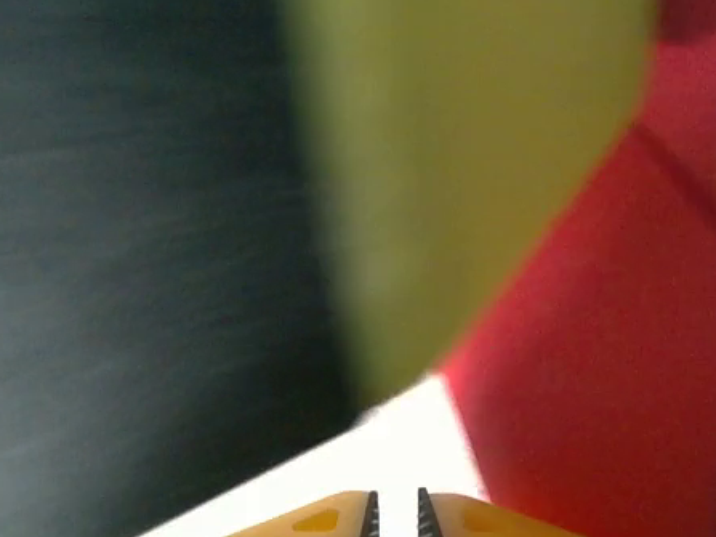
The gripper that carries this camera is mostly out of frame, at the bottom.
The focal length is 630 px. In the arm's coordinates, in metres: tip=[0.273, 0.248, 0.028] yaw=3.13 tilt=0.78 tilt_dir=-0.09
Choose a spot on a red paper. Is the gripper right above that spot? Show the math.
Red paper: pixel (644, 348)
Spot straight below the gripper: (476, 463)
Error right in the image ≈ 0.025 m
Error up in the image ≈ 0.031 m
Image right, in the arm's axes = (cos(yaw), sin(yaw)) = (cos(3.13), sin(3.13)) = (-1.000, 0.012)
Image up, in the arm's axes = (-sin(yaw), cos(yaw)) = (-0.012, -1.000)
Move = error right · image right + error up · image up = 0.025 · (-1.000, 0.012) + 0.031 · (-0.012, -1.000) = (-0.025, -0.031) m
New position = tip + move = (0.273, 0.248) + (-0.025, -0.031) = (0.248, 0.217) m
Length of the move = √((-0.025)² + (-0.031)²) = 0.040 m
Lined up (within 0.02 m)? 0.040 ≥ 0.02, so no
